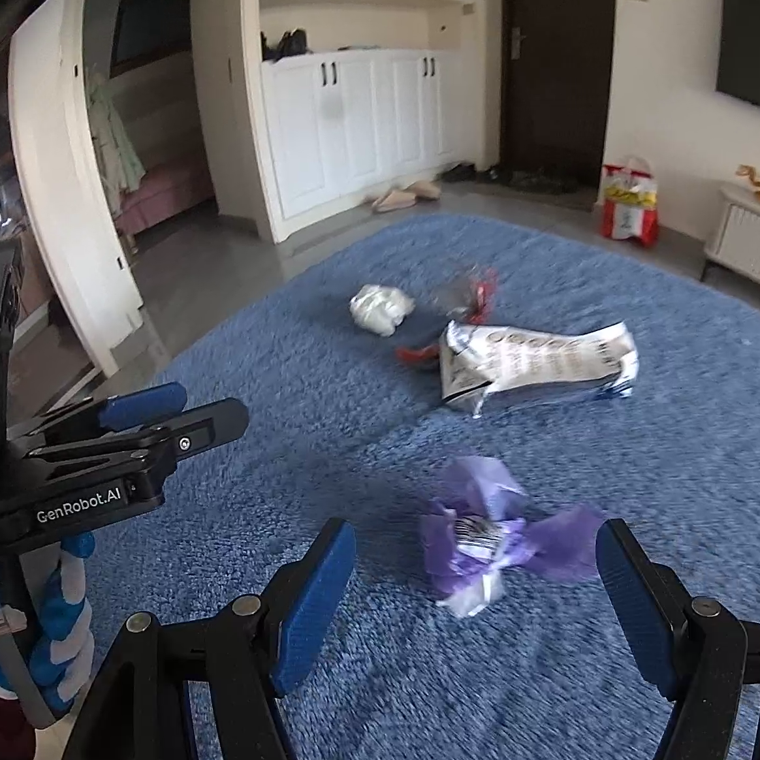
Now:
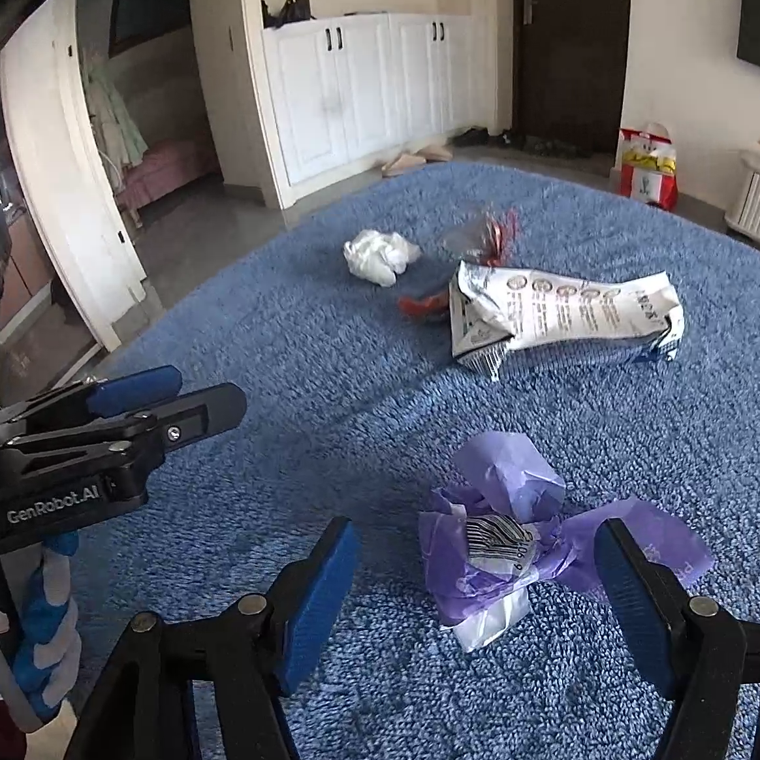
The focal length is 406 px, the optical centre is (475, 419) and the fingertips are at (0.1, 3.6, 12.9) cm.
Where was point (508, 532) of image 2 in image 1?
[485, 527]
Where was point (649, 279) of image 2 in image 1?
[608, 329]
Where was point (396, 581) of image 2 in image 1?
[402, 572]
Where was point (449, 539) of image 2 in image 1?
[442, 532]
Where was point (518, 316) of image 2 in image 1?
[497, 364]
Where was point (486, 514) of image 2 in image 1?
[470, 515]
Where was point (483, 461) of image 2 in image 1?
[465, 476]
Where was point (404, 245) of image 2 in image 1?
[401, 299]
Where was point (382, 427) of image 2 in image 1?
[388, 455]
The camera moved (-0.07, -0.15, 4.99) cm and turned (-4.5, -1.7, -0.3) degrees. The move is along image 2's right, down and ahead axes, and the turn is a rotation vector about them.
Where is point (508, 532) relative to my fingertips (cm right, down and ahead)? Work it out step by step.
In image 1: (485, 527)
Lens distortion: small
With the camera's turn undone = (485, 527) rotated by (4.5, 1.7, 0.3) degrees = (496, 494)
Shift in y = 494 − 532 = -38 px
Pixels from centre = 494 − 419 = 75 px
Depth = (focal length × move down − pixels from centre × move ahead) ÷ shift = (406 × (-0.15) − 75 × 4.99) ÷ (-38) = (-60.9 − 374.25) ÷ (-38) = -435.15 ÷ (-38) = 11.5 cm
Right of the camera = (x − centre x) × depth ÷ focal length = (508 − 475) × 11.5 ÷ 406 = 0.9 cm
Down from the camera = (y − centre y) × depth ÷ focal length = (532 − 419) × 11.5 ÷ 406 = 3.2 cm
From the fingertips = (right, down, depth) − fingertips = (0.9, 3.2, 11.5) − (0.1, 3.6, 12.9) = (0.8, -0.4, -1.4) cm
Would the fingertips close on that exact spot? yes
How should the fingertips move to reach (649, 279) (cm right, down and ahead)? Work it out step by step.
In image 1: (608, 329)
Lens distortion: too large to triangulate
Depth ≈ 20.9 cm
Right of the camera ≈ 10.1 cm
Down from the camera ≈ -8.1 cm
From the fingertips = (right, down, depth) − fingertips = (10.1, -8.1, 20.9) − (0.1, 3.6, 12.9) = (10.0, -11.7, 8.0) cm
Would the fingertips close on that exact spot? no
